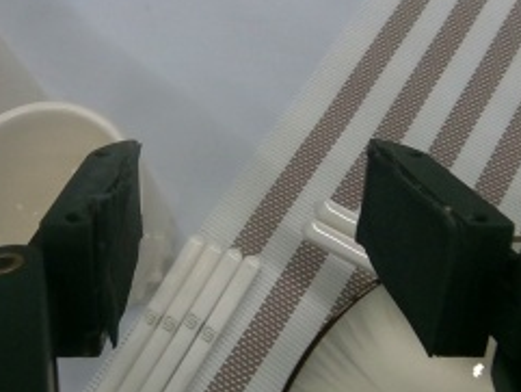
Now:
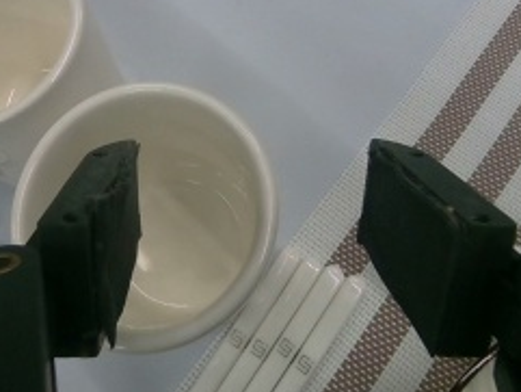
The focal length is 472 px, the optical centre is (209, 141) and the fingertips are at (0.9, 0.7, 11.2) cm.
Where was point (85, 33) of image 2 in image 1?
out of view
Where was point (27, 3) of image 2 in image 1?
out of view
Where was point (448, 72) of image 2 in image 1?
[339, 68]
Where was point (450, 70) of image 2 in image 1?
[341, 65]
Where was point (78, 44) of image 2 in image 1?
out of view
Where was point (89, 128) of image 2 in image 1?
out of view
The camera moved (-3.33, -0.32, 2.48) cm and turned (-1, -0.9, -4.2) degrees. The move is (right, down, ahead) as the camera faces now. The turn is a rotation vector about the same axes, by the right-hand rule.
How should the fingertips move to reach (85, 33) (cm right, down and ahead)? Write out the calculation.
In image 1: out of view, so can't triangulate
Estimated depth ~ 12.9 cm
Right of the camera = (x - centre x) * depth / focal length = (85 - 209) * 12.9 / 472 = -3.4 cm
Down from the camera = (y - centre y) * depth / focal length = (33 - 141) * 12.9 / 472 = -3.0 cm
From the fingertips = (right, down, depth) - fingertips = (-3.4, -3.0, 12.9) - (0.9, 0.7, 11.2) = (-4.3, -3.7, 1.7) cm
Between the fingers? no
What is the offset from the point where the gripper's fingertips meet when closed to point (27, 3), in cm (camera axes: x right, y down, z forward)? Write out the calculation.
In image 1: out of view, so can't triangulate
Estimated depth ~ 15.5 cm
Right of the camera = (x - centre x) * depth / focal length = (27 - 209) * 15.5 / 472 = -6.0 cm
Down from the camera = (y - centre y) * depth / focal length = (3 - 141) * 15.5 / 472 = -4.5 cm
From the fingertips = (right, down, depth) - fingertips = (-6.0, -4.5, 15.5) - (0.9, 0.7, 11.2) = (-6.9, -5.2, 4.3) cm
Between the fingers? no
